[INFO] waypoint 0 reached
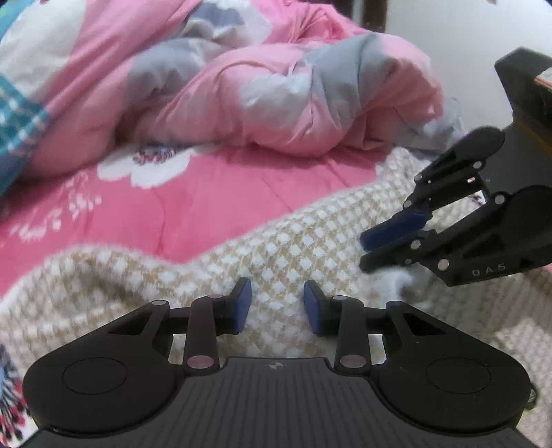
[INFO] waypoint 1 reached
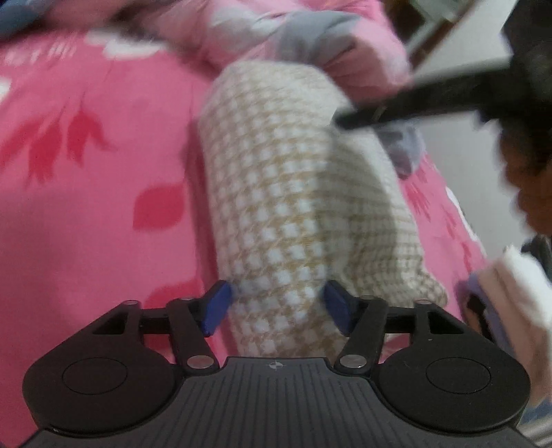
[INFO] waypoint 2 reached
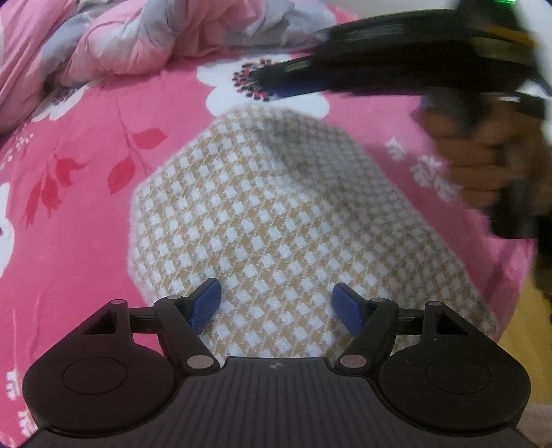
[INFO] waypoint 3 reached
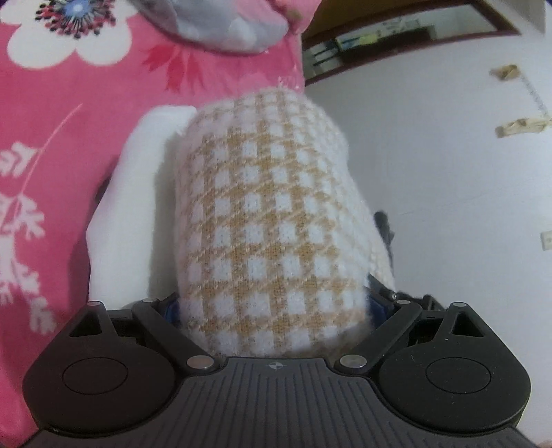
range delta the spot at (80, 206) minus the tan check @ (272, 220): 0.088 metres
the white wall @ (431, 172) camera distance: 1.062 metres
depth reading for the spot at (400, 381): 0.051 metres
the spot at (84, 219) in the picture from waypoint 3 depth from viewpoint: 0.192 metres
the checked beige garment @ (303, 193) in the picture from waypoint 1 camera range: 0.147 metres
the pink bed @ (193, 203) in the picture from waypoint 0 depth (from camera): 0.256 metres
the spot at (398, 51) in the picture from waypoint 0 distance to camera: 0.214 metres
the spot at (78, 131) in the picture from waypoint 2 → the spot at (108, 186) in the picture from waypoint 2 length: 0.162 metres
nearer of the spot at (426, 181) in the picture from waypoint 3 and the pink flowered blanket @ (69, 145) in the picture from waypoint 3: the pink flowered blanket @ (69, 145) in the picture from waypoint 3
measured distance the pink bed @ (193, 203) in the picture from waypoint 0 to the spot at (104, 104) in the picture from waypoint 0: 0.206 metres
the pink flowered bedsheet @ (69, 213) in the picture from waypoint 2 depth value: 0.240 metres
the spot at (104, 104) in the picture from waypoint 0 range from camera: 0.260 metres
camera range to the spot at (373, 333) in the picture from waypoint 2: 0.074 metres
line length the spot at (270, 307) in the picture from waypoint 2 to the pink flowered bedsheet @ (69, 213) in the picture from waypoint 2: 0.279 metres
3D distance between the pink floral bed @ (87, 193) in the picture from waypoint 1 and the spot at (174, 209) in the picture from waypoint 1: 0.077 metres
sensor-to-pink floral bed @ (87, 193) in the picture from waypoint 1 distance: 0.160 metres
